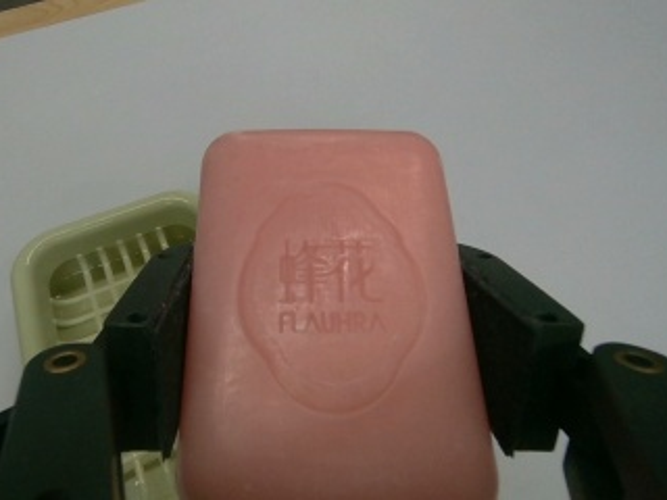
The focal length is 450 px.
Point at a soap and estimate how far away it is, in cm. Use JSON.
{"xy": [334, 411], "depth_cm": 7.2}
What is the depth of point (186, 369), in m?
0.079
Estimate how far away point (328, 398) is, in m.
0.073
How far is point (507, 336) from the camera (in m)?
0.074
